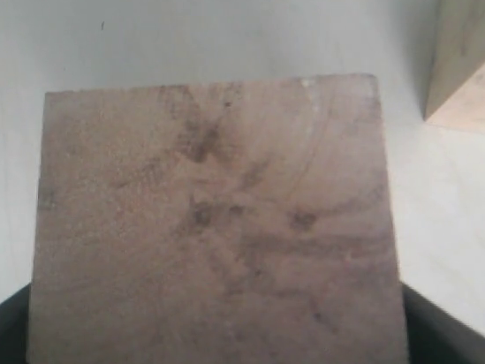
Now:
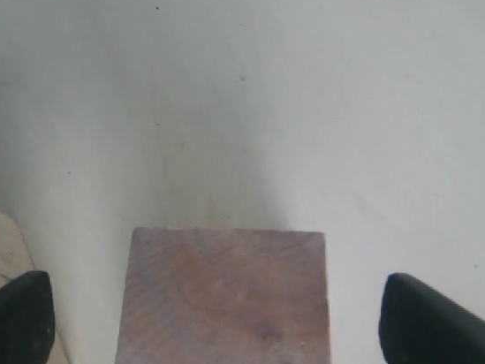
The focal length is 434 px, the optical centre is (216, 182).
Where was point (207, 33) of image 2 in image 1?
out of view
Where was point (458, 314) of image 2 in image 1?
on the gripper
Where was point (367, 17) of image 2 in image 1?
out of view
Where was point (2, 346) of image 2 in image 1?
on the gripper
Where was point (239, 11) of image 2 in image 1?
out of view
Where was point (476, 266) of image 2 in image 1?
out of view
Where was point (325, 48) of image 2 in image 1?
out of view
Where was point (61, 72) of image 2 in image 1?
out of view
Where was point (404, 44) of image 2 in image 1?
out of view
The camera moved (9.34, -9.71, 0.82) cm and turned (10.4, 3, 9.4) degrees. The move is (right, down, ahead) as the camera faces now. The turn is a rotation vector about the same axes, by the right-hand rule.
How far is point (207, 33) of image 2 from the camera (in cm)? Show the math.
Same point in image 1: out of view, so can't triangulate
Depth ≈ 23.9 cm
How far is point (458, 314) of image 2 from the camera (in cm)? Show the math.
Same point in image 1: it moves with the camera, so can't triangulate
Depth ≈ 9.3 cm
